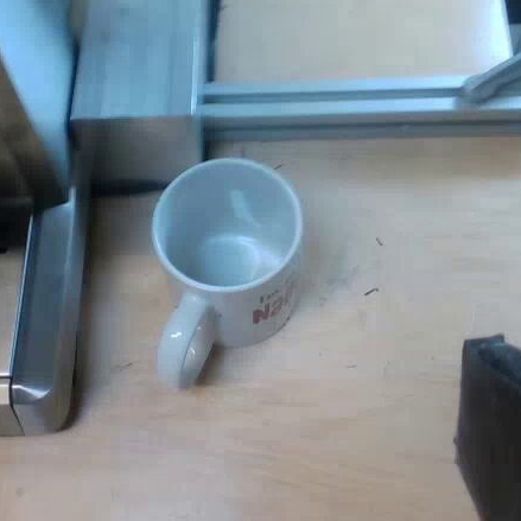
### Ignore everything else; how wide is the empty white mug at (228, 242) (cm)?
Best guess: 7.2cm.

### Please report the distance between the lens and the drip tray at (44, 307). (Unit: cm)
Estimated at 42.0cm.

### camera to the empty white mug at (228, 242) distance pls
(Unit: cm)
Around 46.2cm.

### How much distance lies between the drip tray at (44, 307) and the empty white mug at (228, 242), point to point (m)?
They're about 0.122m apart.

